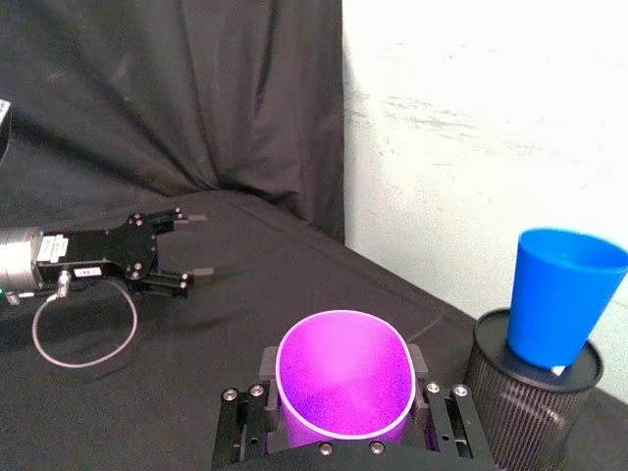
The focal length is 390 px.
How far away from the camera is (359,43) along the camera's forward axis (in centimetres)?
86.7

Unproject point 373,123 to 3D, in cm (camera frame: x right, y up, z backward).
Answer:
(13.9, 26.2, -89.6)

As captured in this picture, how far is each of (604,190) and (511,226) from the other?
0.154 metres

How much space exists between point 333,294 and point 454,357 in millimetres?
167

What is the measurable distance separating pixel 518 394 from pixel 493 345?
0.036 metres

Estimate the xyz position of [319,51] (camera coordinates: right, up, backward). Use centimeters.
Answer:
(1.3, 38.1, -79.4)

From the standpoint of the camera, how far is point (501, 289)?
0.728 meters

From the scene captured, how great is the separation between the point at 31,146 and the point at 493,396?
29.70 inches

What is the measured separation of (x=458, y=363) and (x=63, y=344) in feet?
1.370

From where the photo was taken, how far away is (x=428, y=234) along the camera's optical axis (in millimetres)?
842

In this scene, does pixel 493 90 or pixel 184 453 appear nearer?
pixel 184 453

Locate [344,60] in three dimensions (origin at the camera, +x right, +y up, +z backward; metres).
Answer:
(0.075, 0.419, -0.916)

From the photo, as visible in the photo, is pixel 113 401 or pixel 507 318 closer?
pixel 507 318

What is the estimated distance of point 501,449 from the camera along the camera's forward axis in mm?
280

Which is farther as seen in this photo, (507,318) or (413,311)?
(413,311)

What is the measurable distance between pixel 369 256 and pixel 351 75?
1.502 feet

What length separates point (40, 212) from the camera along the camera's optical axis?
2.257 feet

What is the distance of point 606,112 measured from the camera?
1.713ft

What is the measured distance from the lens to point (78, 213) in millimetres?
722

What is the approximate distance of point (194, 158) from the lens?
0.788m

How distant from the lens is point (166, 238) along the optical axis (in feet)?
2.106

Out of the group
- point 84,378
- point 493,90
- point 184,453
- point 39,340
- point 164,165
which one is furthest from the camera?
point 164,165

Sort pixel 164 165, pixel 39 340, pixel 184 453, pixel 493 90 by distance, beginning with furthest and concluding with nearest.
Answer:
pixel 164 165 → pixel 493 90 → pixel 39 340 → pixel 184 453
